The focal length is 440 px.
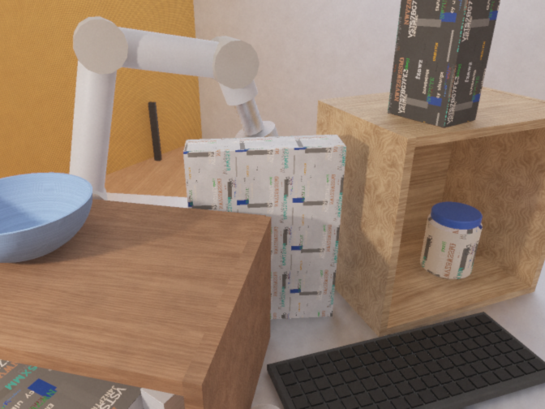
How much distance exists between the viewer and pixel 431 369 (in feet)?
1.977

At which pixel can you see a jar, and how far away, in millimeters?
(451,240), 757 millimeters

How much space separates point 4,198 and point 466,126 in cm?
60.2

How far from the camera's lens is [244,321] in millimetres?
473

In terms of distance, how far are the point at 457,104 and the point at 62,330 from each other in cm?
51.9

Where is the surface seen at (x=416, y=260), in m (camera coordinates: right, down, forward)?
(0.266, 0.103, 0.849)

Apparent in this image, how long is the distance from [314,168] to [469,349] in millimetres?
332

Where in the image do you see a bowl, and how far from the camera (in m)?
(12, 214), 0.548 m

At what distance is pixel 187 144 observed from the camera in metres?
0.600

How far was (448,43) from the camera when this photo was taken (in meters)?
0.549

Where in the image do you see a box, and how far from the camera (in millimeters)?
[285, 195], 616 millimeters

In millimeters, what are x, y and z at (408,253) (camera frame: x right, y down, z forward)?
(257, 93, 869)

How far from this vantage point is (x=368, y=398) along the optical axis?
0.557 metres

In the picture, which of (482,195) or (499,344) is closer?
(499,344)

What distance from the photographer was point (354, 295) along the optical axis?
2.387ft

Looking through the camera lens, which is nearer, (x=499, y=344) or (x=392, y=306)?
(x=499, y=344)

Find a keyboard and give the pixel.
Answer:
[414, 369]

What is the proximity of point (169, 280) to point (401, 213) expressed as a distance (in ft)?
1.025

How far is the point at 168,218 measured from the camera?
57.8 centimetres

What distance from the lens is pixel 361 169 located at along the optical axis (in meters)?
0.647
